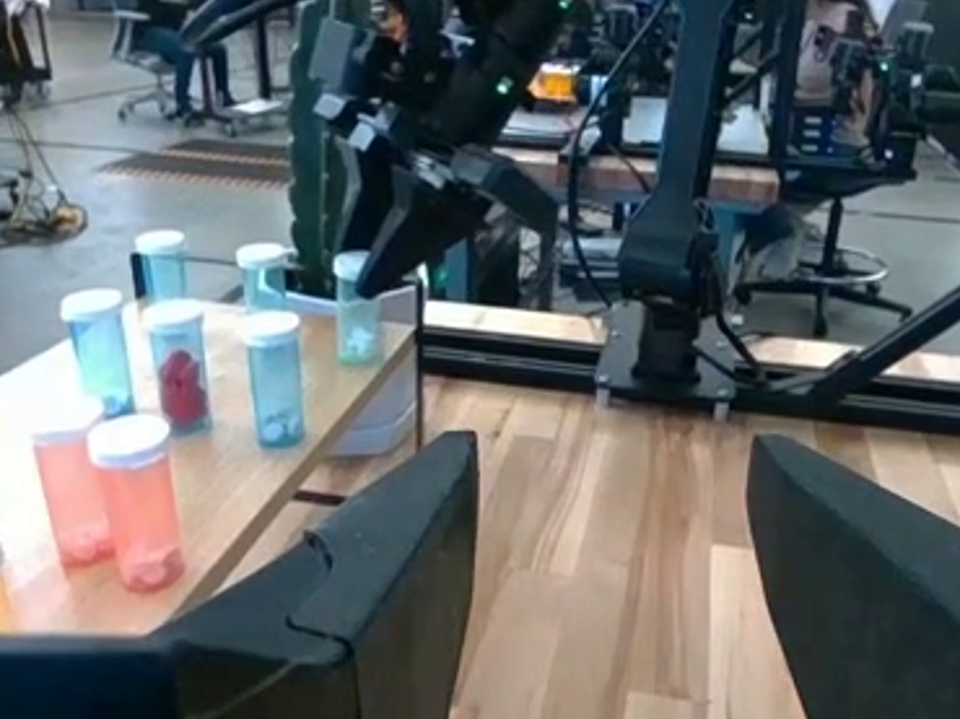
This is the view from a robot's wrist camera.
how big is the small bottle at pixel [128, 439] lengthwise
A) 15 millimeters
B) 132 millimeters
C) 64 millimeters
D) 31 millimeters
C
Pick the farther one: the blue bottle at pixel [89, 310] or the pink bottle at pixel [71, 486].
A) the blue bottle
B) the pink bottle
A
